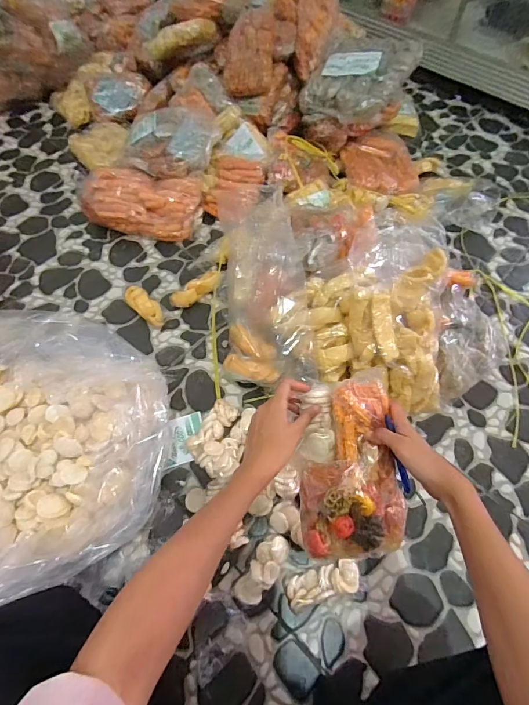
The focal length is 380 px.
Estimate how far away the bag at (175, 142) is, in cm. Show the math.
Edges: (126, 142), (215, 142)
True size: about 23.1 cm
Size in pixels = 215 - 126 = 89 px
Distance from the camera = focal length * true size / size in pixels = 380 * 23.1 / 89 = 98.6 cm
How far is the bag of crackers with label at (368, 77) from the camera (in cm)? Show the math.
Edges: (302, 115), (421, 44)
True size: about 37.0 cm
Size in pixels = sqrt((421 - 302)^2 + (115 - 44)^2) = 139 px
Distance from the camera = focal length * true size / size in pixels = 380 * 37.0 / 139 = 101.2 cm
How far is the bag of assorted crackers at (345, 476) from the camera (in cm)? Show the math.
Edges: (332, 386), (360, 558)
True size: about 21.7 cm
Size in pixels = sqrt((360 - 332)^2 + (558 - 386)^2) = 174 px
Distance from the camera = focal length * true size / size in pixels = 380 * 21.7 / 174 = 47.4 cm
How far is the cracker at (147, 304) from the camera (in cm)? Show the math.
Edges: (126, 288), (164, 323)
True size: about 11.8 cm
Size in pixels = sqrt((164 - 126)^2 + (323 - 288)^2) = 52 px
Distance from the camera = focal length * true size / size in pixels = 380 * 11.8 / 52 = 86.2 cm
